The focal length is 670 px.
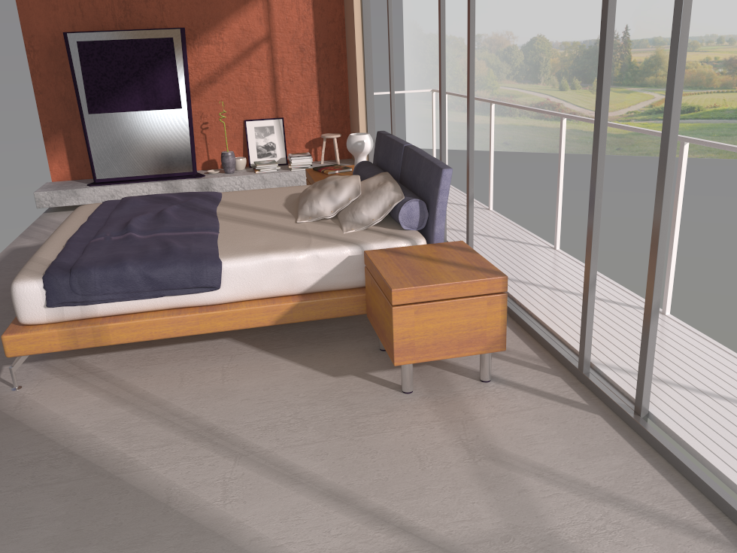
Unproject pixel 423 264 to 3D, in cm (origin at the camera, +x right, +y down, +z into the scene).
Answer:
(27, -6, 333)

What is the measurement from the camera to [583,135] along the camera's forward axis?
2266 cm

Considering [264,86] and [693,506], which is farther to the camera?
[264,86]

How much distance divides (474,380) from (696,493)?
1.15m

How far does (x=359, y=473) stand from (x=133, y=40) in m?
5.92

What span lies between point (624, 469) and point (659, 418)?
334mm

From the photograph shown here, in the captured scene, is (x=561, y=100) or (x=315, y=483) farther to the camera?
(x=561, y=100)

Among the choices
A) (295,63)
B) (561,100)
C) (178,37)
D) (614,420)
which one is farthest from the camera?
(561,100)

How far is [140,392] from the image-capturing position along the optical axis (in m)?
3.38

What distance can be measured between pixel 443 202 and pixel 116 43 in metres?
4.83

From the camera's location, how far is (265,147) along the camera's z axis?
7918mm

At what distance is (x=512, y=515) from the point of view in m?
2.40

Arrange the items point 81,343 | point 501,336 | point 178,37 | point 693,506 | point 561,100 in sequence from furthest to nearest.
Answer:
1. point 561,100
2. point 178,37
3. point 81,343
4. point 501,336
5. point 693,506

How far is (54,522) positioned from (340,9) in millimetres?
6606

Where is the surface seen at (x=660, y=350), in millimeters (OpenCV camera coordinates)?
(1493, 376, 3406)

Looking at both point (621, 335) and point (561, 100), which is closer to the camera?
point (621, 335)

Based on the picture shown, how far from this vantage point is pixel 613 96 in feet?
71.7

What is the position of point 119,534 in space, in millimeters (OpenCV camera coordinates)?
(-890, 923, 2395)

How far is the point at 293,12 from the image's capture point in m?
7.58

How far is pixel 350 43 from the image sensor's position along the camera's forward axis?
7529 mm

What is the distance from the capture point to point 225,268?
3.57 m

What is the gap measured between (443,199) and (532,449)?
156 cm

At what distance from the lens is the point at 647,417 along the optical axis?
287 centimetres
